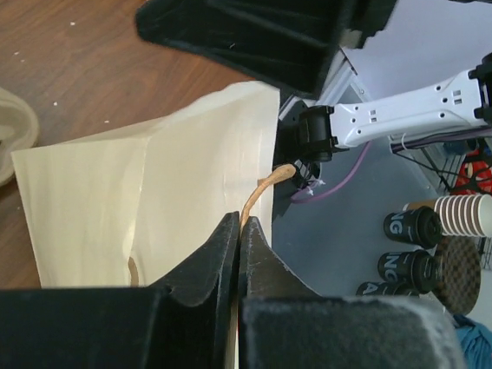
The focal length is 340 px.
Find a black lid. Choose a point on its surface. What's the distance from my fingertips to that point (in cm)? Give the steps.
Where the fingertips would meet: at (242, 219), depth ≈ 14.8 cm
Black lid: at (429, 232), depth ≈ 71.7 cm
Ahead = object depth - fingertip depth = 71.7 - 14.8 = 56.9 cm
Right of the fingertips ≈ 36.9 cm
Down from the fingertips ≈ 12.2 cm
Distance = √(ahead² + right² + down²) = √(56.9² + 36.9² + 12.2²) = 68.9 cm
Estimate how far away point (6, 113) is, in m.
0.363
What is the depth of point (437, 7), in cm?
61.1
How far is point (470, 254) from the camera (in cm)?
105.3
